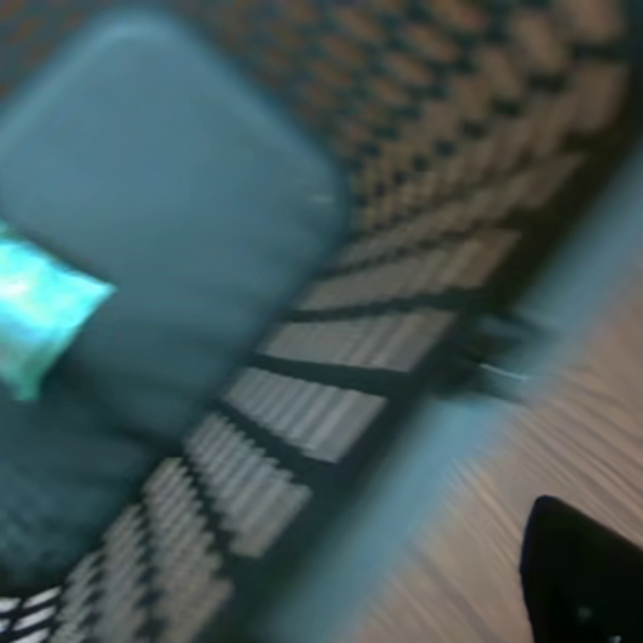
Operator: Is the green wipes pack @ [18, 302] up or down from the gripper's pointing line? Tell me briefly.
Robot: Move down.
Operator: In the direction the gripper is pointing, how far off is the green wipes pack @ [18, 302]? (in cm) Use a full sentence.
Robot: The remaining forward travel before the fingers are even with the green wipes pack @ [18, 302] is 25.2 cm.
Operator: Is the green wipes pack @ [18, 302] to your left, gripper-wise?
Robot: yes
